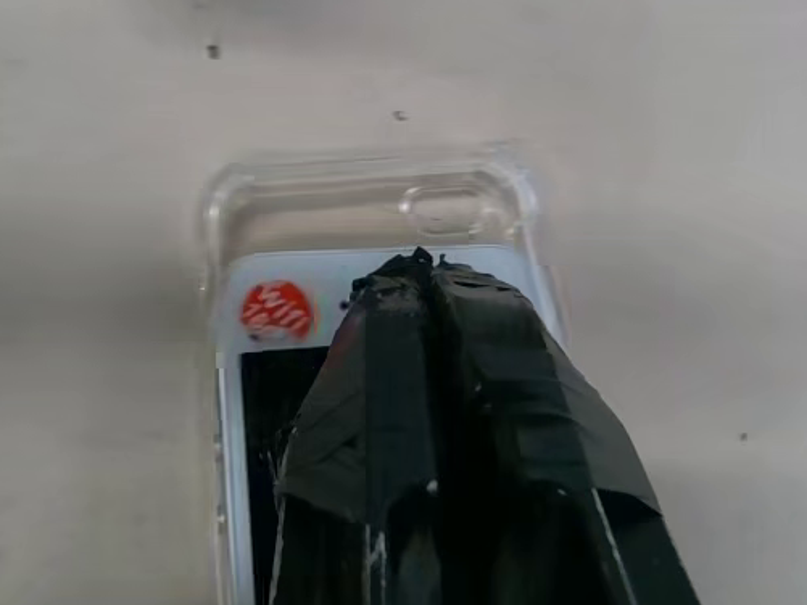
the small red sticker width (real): 0.011 m.
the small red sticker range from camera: 0.101 m.
